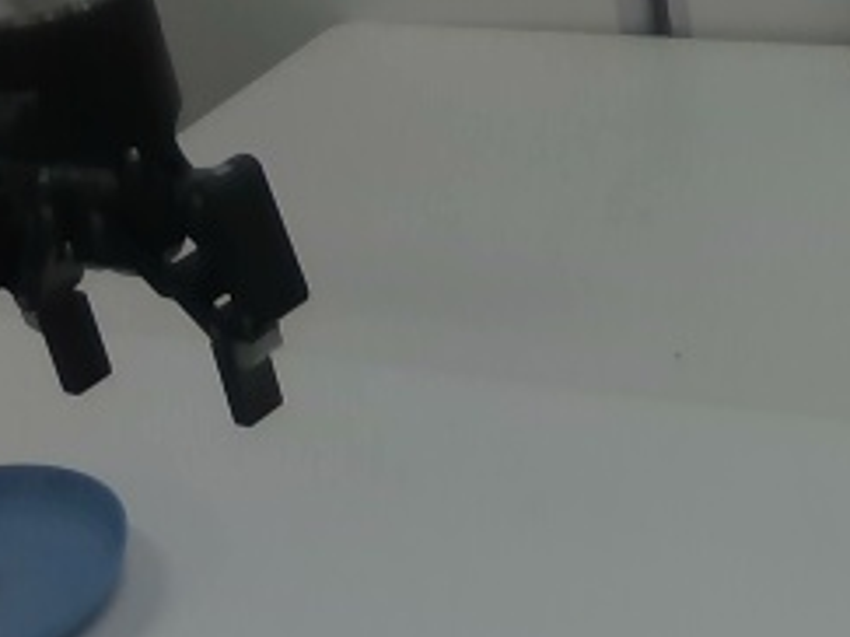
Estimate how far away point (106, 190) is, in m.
0.770
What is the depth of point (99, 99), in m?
0.737
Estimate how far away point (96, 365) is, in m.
0.856
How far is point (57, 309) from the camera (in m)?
0.835
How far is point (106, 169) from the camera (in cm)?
76.4
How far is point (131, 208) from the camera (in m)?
0.768
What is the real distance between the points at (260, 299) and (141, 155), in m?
0.065
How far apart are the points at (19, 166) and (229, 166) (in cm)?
7.3
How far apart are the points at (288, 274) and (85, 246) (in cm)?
8.3
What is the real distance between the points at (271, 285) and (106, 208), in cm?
6.4
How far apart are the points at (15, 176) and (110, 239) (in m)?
0.054
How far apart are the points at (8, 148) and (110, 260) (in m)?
0.062
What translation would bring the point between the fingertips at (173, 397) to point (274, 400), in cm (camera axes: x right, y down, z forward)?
4.6, 0.3, -3.1
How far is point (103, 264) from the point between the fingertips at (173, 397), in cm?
6.5
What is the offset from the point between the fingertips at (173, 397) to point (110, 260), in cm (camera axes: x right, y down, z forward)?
-1.3, -4.9, -4.4
